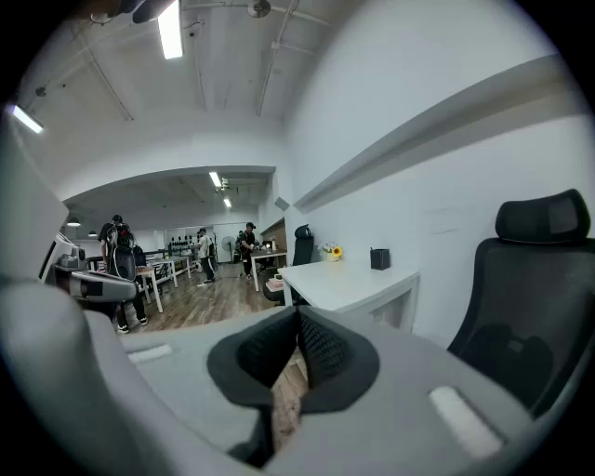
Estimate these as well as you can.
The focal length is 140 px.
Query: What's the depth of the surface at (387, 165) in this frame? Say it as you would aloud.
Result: seventy-four centimetres
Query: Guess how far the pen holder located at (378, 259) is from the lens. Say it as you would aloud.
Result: seventy-six centimetres
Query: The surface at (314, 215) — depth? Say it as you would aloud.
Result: one hundred seventy-three centimetres
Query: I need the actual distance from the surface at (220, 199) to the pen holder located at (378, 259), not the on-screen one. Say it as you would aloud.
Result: six hundred forty centimetres
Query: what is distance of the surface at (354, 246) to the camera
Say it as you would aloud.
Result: one hundred twelve centimetres
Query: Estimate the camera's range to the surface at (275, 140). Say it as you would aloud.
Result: two hundred three centimetres
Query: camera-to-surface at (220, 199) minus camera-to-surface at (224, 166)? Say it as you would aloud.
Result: three hundred seventy-one centimetres
